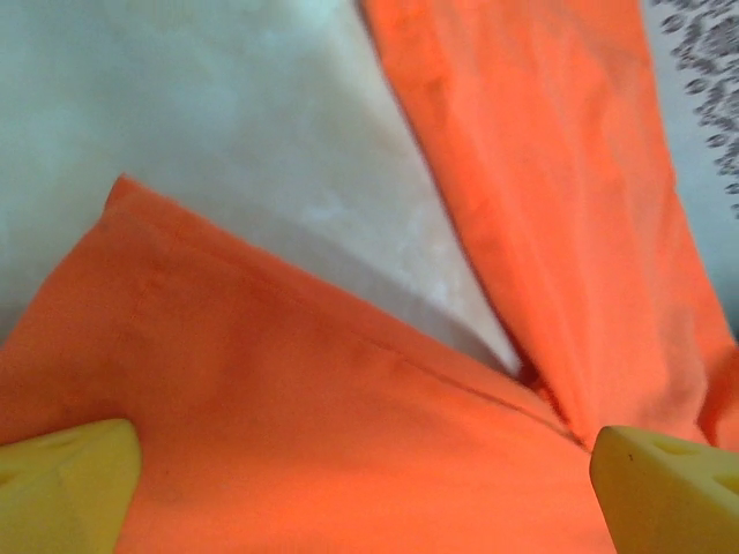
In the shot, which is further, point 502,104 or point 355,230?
point 502,104

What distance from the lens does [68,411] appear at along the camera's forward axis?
10.4 cm

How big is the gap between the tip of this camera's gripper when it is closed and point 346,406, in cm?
5.3

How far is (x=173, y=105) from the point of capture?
129 millimetres

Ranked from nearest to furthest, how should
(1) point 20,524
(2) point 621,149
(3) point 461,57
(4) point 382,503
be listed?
(1) point 20,524 < (4) point 382,503 < (3) point 461,57 < (2) point 621,149

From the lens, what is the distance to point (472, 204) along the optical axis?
0.669 feet

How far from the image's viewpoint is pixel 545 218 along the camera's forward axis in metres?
0.25

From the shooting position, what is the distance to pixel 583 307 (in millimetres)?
251

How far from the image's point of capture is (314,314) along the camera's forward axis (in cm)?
14.6

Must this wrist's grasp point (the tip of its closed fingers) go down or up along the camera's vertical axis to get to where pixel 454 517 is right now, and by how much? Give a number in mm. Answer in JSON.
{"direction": "down", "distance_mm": 61}

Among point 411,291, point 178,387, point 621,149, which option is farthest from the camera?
point 621,149

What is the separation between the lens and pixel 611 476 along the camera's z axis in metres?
0.09

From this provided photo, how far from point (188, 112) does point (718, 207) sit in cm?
51.7

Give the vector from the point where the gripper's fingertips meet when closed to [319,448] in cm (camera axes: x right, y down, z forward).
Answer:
(-1.4, 1.7, 4.4)

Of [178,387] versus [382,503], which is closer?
[178,387]

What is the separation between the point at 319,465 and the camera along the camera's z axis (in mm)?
138

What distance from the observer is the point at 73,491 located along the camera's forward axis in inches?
2.96

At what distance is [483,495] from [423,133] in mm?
156

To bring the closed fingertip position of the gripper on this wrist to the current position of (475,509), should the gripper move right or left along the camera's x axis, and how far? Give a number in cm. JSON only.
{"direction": "right", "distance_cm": 4.6}

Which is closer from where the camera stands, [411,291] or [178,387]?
[178,387]

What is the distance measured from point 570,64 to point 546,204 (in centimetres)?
11.5

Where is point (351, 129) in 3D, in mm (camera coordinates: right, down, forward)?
(-4, -58, 173)

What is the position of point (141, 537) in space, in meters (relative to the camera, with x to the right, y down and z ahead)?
(-0.054, 0.063, 0.111)

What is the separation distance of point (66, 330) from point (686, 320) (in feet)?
1.39

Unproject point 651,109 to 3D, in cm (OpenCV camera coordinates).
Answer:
(23.5, -13.9, 36.4)

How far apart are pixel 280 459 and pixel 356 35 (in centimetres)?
16.0

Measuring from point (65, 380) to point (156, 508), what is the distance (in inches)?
1.55
